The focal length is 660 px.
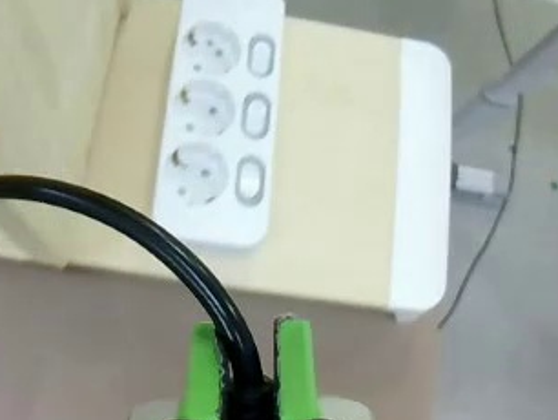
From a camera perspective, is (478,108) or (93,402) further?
(478,108)

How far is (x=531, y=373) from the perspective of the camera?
141.4cm

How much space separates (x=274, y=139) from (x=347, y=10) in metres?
1.245

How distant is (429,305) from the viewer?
0.432m

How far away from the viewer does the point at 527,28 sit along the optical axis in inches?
65.28

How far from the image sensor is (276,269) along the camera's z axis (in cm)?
42.3

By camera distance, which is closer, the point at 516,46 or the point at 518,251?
the point at 518,251

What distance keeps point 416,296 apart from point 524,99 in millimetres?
1319

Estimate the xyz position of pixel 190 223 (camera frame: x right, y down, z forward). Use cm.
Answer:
(-5.1, 0.8, 37.8)

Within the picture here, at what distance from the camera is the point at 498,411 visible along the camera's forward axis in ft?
4.524

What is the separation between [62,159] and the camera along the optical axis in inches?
12.93

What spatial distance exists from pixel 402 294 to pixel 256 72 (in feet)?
0.568

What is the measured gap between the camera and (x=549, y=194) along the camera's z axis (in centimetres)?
153.7

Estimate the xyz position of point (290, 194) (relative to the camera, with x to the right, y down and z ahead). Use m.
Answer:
(0.008, -0.010, 0.437)

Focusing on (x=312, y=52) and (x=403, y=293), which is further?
(x=312, y=52)

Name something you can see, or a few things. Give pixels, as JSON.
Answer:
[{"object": "cable", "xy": [20, 189]}]

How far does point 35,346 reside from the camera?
16.91 inches

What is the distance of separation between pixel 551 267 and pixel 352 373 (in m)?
1.186
